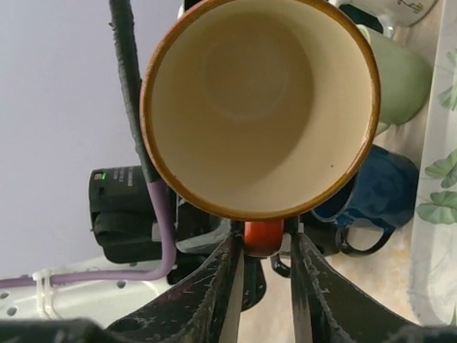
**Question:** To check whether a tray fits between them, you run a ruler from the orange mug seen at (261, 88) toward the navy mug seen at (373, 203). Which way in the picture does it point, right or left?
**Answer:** Right

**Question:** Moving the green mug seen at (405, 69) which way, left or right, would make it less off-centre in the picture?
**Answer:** Left

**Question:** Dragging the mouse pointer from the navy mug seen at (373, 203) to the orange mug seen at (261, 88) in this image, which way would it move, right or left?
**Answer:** Left

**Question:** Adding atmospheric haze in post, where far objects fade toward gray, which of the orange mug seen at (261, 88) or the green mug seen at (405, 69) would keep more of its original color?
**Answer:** The orange mug

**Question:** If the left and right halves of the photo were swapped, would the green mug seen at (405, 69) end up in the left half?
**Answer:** Yes

